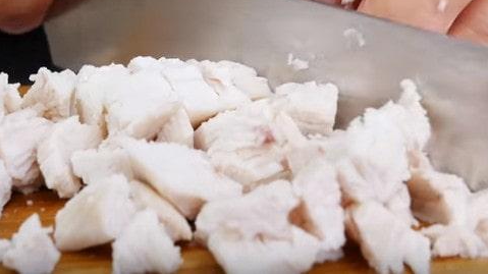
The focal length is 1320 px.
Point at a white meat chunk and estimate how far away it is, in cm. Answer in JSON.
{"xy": [179, 174], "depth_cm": 31.0}
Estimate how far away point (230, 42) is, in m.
0.382
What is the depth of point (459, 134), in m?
0.328
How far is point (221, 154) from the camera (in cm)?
32.4
